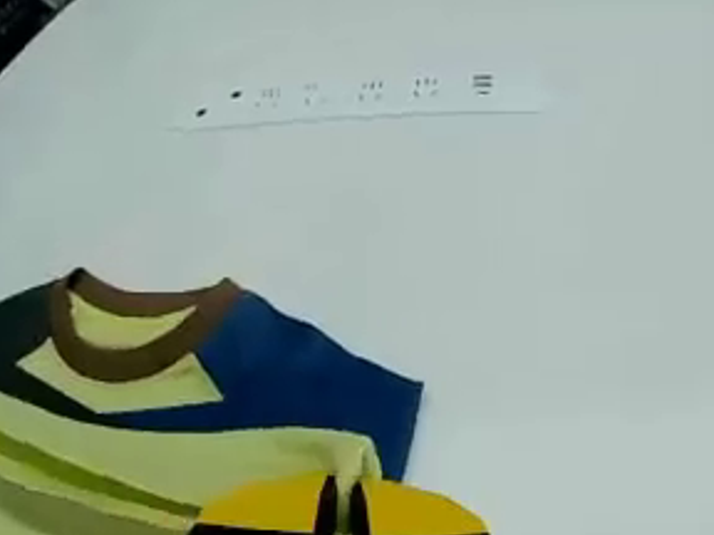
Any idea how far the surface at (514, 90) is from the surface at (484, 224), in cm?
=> Around 12.8 centimeters.
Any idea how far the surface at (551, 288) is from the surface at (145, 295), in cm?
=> Around 23.1 centimeters.
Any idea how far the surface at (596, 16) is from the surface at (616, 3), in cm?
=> Around 3.8 centimeters.
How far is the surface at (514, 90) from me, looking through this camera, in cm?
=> Depth: 34.8 centimeters.
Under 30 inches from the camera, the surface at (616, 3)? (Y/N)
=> Y
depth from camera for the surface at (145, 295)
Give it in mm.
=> The surface at (145, 295) sits about 298 millimeters away.
